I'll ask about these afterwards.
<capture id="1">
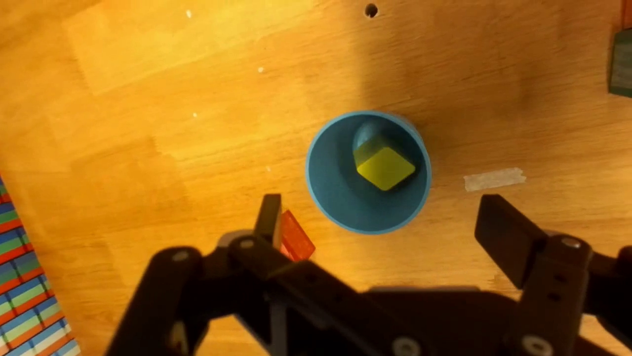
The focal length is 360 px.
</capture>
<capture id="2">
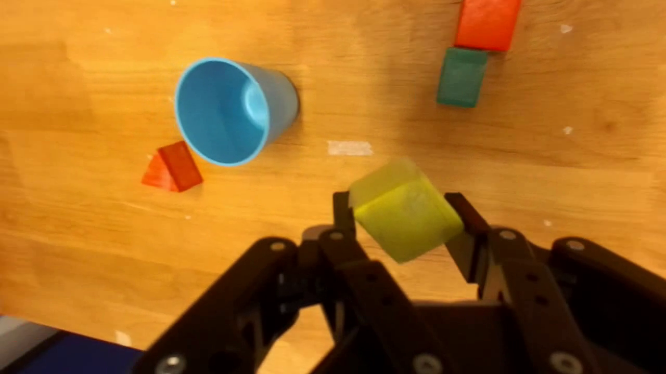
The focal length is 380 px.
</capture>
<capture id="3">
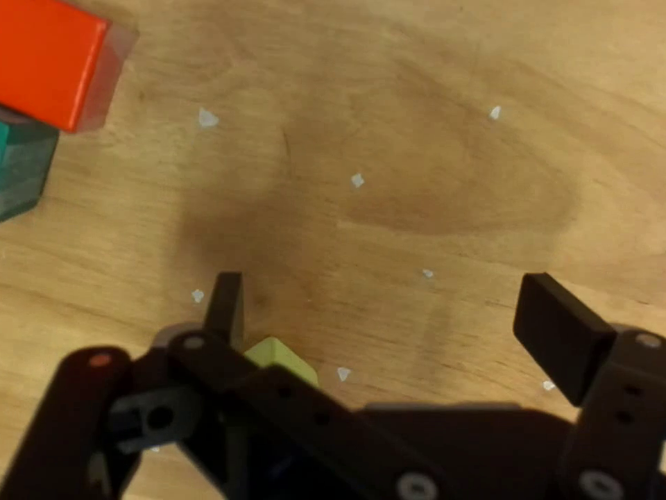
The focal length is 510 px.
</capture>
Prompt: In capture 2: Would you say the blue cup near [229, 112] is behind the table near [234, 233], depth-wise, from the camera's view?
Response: No.

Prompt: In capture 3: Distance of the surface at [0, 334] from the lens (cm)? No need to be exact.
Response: 21 cm.

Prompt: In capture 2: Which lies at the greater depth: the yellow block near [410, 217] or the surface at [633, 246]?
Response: The surface at [633, 246].

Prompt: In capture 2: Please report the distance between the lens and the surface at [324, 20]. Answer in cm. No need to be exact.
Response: 32 cm.

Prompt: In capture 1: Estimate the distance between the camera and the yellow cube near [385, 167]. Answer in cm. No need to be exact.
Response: 25 cm.

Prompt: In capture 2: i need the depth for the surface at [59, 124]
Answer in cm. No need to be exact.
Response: 45 cm.

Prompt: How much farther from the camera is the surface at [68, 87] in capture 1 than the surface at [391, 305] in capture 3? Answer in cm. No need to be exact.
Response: 17 cm.

